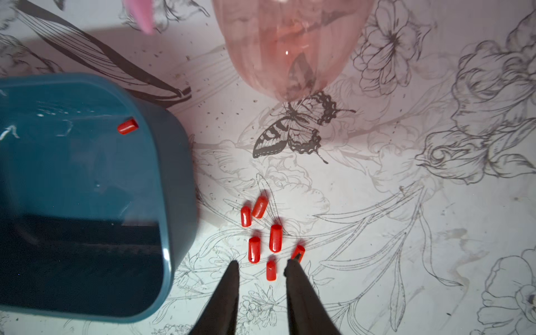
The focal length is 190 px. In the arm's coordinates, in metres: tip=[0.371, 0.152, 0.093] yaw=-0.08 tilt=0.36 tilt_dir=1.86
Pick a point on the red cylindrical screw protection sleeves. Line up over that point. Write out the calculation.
Red cylindrical screw protection sleeves: at (275, 238)
Where the gripper would land: (276, 209)
Error right in the image ≈ 0.000 m
Error up in the image ≈ -0.023 m
Image right, in the arm's axes = (cos(yaw), sin(yaw)) = (cos(-0.08), sin(-0.08)) = (0.997, -0.080)
Image up, in the arm's axes = (-sin(yaw), cos(yaw)) = (0.080, 0.997)
Move = error right · image right + error up · image up = 0.000 · (0.997, -0.080) + (-0.023) · (0.080, 0.997) = (-0.002, -0.023) m
Target = tip + move = (0.371, 0.152) + (-0.002, -0.023) = (0.369, 0.129) m
Length of the move = √((-0.002)² + (-0.023)²) = 0.023 m
Lined up before the move (within 0.02 m)? 0.023 ≥ 0.02, so no
